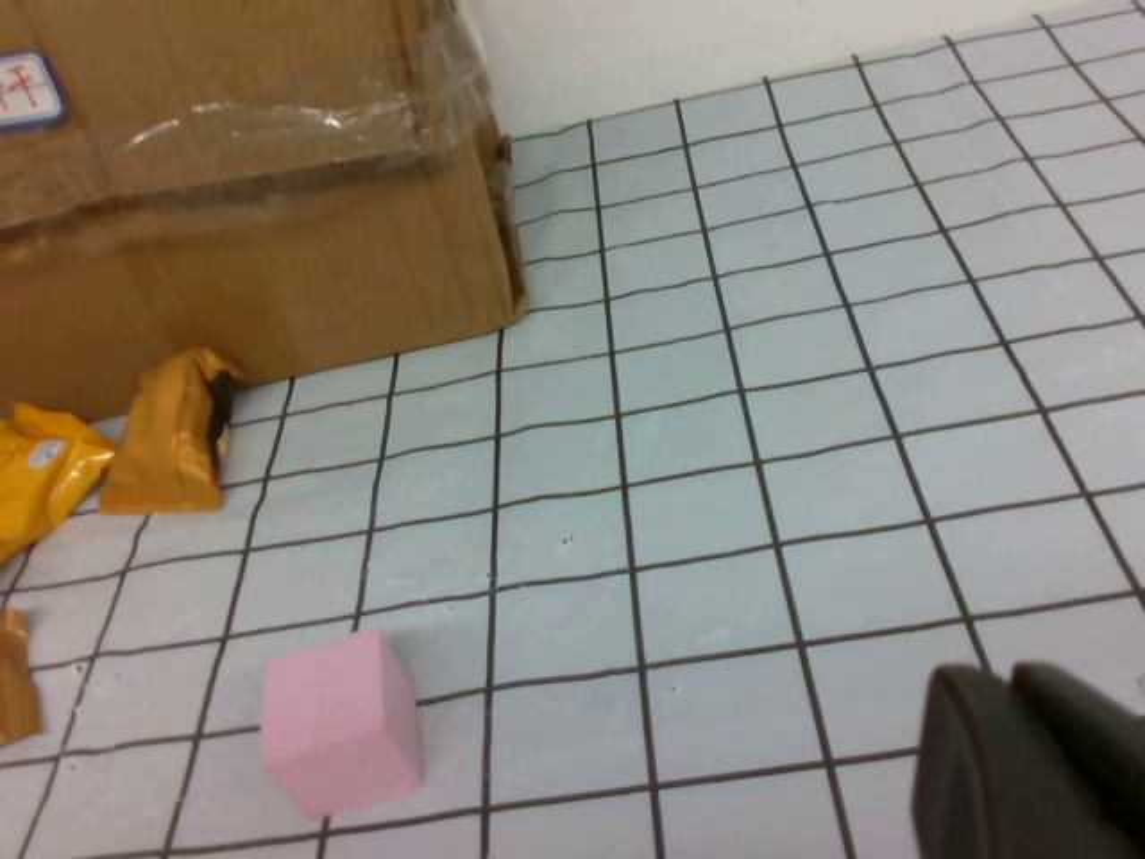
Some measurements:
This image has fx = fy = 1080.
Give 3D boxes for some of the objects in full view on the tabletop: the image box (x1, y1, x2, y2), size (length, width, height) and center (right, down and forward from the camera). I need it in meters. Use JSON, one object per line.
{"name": "pink cube", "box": [261, 630, 420, 818], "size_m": [0.042, 0.037, 0.038], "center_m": [-0.070, 0.094, 0.340]}

